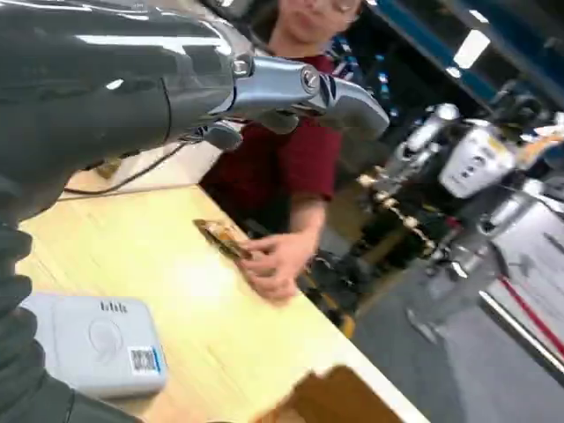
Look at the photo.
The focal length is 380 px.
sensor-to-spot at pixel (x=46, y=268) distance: 34.6 cm
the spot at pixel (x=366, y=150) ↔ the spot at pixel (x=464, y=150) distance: 115.3 cm
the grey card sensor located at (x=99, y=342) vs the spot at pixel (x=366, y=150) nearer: The grey card sensor located at (x=99, y=342)
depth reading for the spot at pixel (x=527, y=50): 342.8 cm
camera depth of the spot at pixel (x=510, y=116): 185.5 cm
